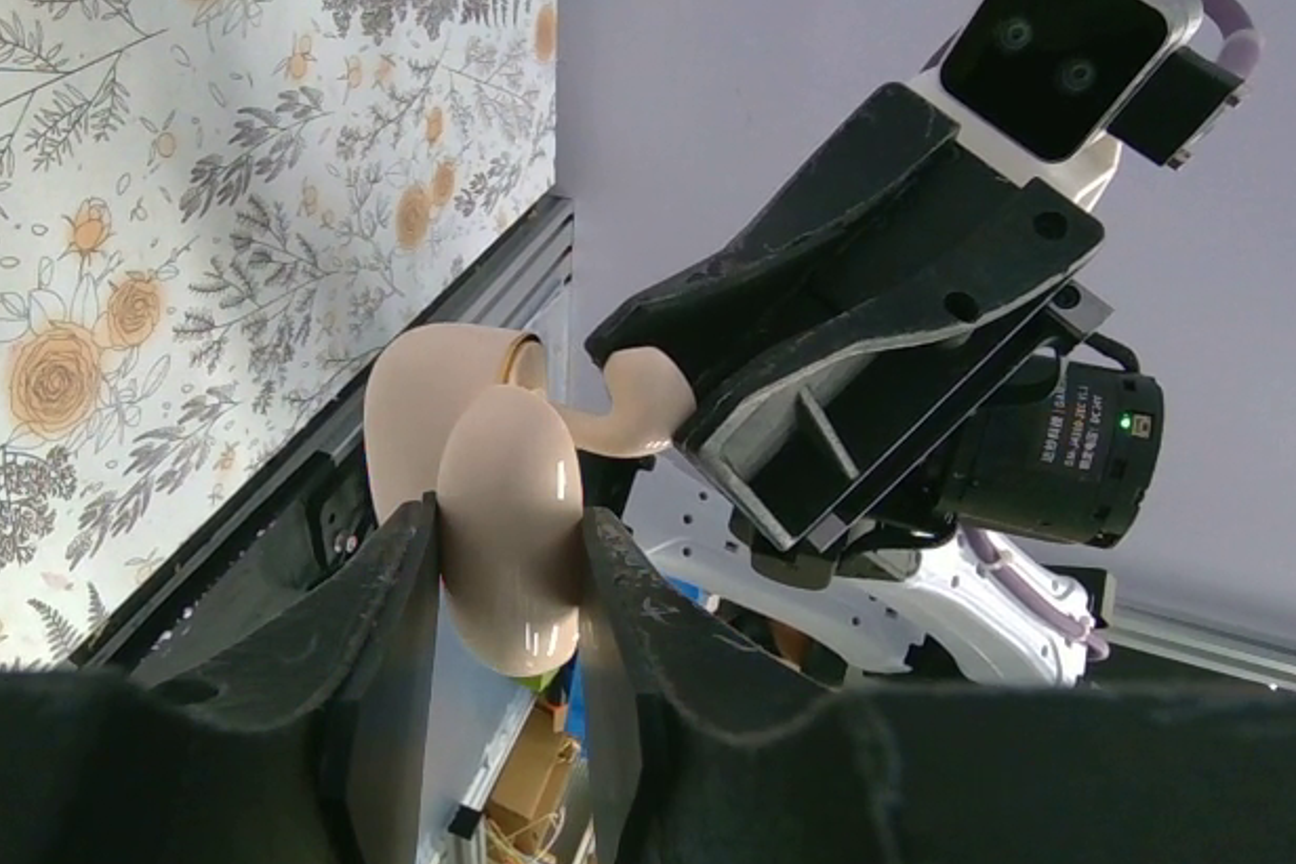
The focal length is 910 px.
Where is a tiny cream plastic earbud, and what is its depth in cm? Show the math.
Position in the image: (646, 383)
Edges: (604, 382), (665, 448)
Size in the image = √((665 - 604)² + (448 - 382)²) = 90 px
Actual size ≈ 1.5 cm
Depth = focal length · actual size / size in the image = 910 · 1.5 / 90 = 15.2 cm
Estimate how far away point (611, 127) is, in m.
0.736
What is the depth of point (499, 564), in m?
0.134
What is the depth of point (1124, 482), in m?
0.264
